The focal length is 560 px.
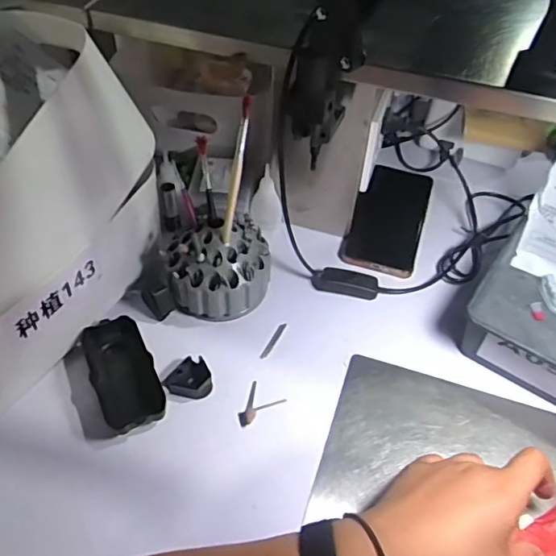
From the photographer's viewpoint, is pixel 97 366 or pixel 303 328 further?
pixel 303 328

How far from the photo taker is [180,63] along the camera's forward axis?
824 millimetres

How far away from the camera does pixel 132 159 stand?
0.473m

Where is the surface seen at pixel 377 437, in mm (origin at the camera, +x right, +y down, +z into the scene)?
(86, 138, 479)

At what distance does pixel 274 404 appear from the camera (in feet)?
1.629

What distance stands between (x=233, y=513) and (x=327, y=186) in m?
0.333

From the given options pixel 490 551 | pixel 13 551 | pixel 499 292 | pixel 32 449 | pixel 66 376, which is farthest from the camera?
pixel 499 292

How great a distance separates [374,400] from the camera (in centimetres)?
50.3

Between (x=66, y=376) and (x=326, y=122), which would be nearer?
(x=326, y=122)

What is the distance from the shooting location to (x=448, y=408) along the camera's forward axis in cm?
50.4

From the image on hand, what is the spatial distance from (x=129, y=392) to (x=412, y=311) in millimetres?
289

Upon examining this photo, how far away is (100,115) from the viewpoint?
43.1 cm

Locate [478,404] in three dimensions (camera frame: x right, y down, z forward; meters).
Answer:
(0.185, 0.116, 0.513)

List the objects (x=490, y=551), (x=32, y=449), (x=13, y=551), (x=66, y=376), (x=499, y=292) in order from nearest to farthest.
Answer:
(x=490, y=551), (x=13, y=551), (x=32, y=449), (x=66, y=376), (x=499, y=292)

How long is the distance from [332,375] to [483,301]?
6.98 inches

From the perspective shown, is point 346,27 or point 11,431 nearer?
point 346,27

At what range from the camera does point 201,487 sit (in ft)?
1.442

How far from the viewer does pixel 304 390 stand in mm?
507

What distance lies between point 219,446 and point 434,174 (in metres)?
0.409

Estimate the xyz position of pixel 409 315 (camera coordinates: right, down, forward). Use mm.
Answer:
(136, 39, 572)

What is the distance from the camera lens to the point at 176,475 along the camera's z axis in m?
0.446

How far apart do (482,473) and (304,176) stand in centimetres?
33.5
